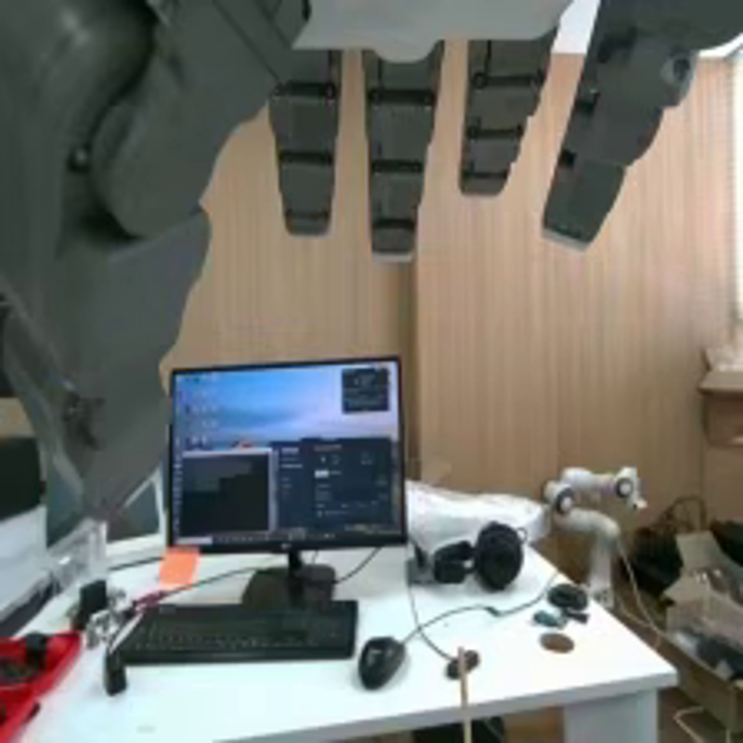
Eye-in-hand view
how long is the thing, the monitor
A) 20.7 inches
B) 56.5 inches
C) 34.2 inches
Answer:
A
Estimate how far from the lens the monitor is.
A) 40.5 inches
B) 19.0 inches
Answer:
A
